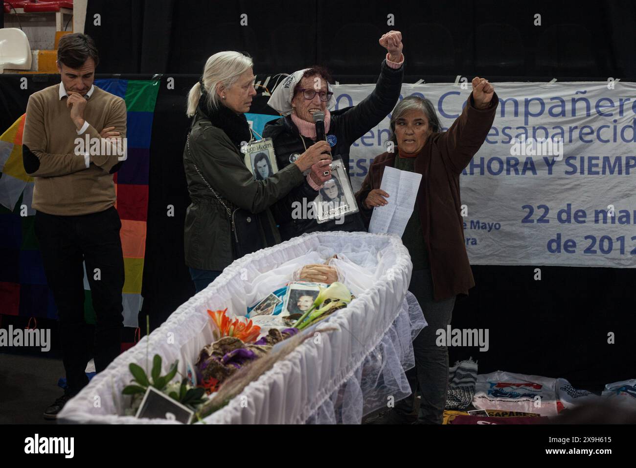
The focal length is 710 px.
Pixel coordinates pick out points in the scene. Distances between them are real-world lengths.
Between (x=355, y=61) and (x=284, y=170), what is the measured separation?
1788mm

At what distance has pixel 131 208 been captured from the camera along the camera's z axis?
181 inches

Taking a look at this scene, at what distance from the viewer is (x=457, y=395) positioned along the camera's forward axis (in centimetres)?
409

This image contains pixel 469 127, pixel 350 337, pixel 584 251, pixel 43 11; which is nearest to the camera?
pixel 350 337

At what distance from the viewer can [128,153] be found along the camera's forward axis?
15.0 ft

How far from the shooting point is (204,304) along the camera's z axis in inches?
90.7

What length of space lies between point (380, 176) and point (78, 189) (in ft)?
4.99

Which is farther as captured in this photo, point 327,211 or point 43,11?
point 43,11

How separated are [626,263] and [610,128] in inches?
31.6

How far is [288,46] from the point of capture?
464cm

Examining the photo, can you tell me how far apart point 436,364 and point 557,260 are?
4.52 feet

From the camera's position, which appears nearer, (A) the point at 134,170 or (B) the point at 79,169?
(B) the point at 79,169

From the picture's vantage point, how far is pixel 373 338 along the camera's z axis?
96.5 inches

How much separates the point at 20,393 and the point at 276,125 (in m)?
2.21

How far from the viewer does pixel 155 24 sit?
4668 mm

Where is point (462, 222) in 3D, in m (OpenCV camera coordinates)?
(0.69, -0.05, 3.37)

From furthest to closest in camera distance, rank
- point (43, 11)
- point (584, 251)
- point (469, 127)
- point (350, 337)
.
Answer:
point (43, 11)
point (584, 251)
point (469, 127)
point (350, 337)

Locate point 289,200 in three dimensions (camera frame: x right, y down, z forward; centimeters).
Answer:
(-14, -16, 334)

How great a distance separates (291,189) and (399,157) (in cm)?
66

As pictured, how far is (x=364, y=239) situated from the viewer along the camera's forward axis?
332cm

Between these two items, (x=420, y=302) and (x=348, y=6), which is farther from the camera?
(x=348, y=6)

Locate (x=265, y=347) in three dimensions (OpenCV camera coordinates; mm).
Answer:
(-155, 338, 2111)

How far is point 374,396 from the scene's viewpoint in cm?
261
